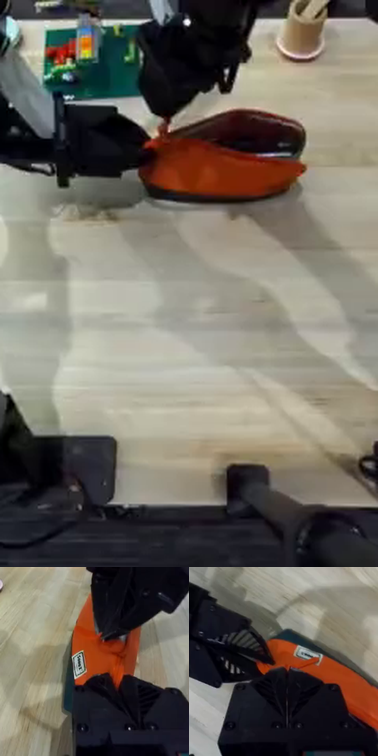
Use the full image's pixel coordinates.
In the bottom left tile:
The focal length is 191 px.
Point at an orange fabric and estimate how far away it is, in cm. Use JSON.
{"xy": [82, 638], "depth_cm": 23.1}
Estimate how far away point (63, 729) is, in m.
0.233
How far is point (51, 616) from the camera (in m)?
0.384
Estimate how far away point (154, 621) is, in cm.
42.6
